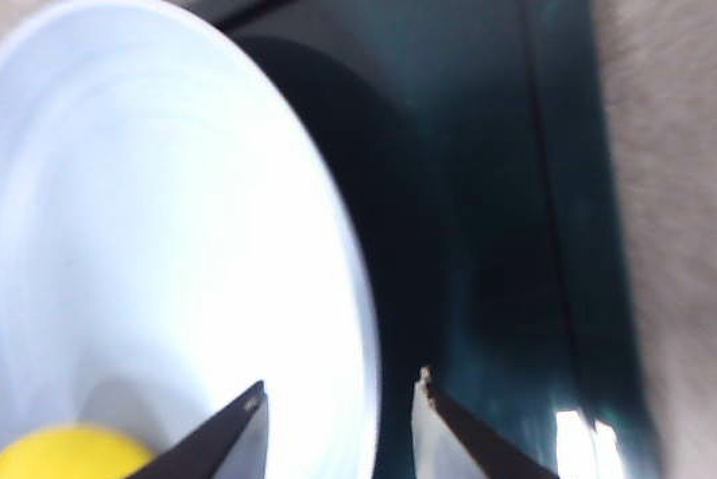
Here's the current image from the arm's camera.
Question: What planar nudge makes the fingers point straight at the lemon at x=51, y=470? Roughly is fine.
Answer: left: 3 inches, then down: 2 inches

Question: The lemon at x=51, y=470 is how far from the camera? Roughly is fine.
Answer: 7 inches

